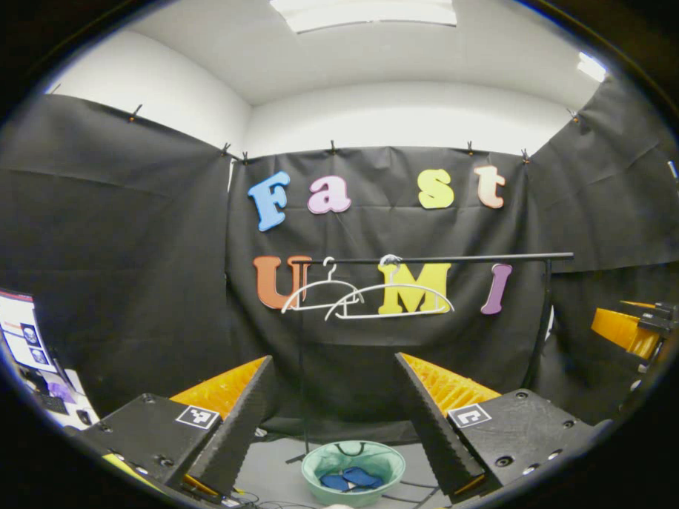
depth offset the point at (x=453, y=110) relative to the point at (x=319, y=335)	0.200 m
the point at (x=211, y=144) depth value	1.062 m
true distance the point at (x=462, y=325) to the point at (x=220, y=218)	1.353 m
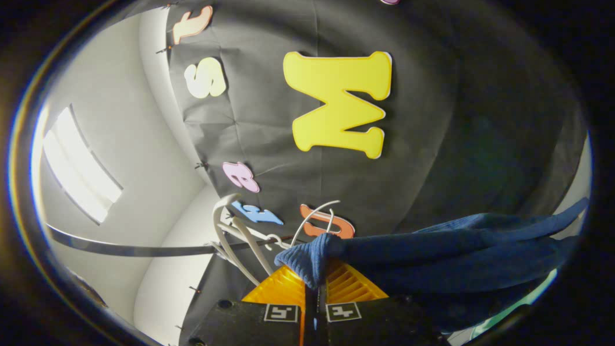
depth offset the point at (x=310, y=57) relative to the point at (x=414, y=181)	-0.102 m
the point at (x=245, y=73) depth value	0.537 m
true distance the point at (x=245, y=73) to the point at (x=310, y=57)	0.262 m
